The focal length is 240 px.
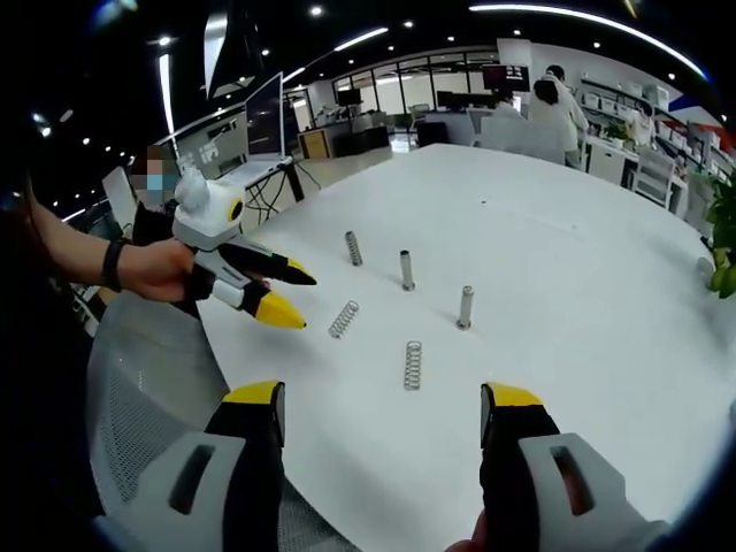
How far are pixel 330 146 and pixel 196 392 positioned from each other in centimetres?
509.6

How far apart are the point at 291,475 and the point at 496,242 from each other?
1.447 ft

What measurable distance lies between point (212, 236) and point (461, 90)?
6.678m

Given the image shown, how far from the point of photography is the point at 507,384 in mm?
206

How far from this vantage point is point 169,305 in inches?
12.80

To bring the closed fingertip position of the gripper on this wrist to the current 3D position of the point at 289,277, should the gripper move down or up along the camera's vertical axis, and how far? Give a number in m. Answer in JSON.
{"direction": "up", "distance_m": 0.066}

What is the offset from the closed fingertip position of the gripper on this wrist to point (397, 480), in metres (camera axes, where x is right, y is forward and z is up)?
(0.012, 0.033, -0.110)

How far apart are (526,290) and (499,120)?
1.092 metres

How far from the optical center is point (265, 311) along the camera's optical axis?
21.0 cm

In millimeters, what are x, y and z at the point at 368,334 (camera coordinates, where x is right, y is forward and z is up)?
(-12, 289, -64)

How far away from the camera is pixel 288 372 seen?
0.864 feet

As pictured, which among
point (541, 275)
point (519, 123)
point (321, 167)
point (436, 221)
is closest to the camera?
point (541, 275)

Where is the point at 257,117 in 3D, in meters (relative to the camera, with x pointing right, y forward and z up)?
(-0.373, 0.555, 0.502)

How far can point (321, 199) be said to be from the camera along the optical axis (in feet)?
2.207

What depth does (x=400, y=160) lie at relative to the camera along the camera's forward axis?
878mm

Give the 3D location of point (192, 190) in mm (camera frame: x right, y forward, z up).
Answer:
(-174, 167, 85)

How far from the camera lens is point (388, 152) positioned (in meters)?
4.240

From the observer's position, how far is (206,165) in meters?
4.167

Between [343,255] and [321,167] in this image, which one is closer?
[343,255]

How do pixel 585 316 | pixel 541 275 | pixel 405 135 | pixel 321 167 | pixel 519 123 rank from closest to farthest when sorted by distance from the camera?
pixel 585 316 < pixel 541 275 < pixel 519 123 < pixel 321 167 < pixel 405 135

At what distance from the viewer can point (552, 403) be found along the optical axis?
6.90 inches

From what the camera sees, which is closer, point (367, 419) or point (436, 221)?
point (367, 419)

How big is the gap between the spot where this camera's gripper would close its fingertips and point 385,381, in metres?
0.121

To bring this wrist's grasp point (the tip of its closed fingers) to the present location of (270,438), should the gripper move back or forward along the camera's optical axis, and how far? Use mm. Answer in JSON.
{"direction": "back", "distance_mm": 64}

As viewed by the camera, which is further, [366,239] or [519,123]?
[519,123]

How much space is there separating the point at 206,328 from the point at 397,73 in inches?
258.34

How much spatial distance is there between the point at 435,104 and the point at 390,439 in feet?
21.316
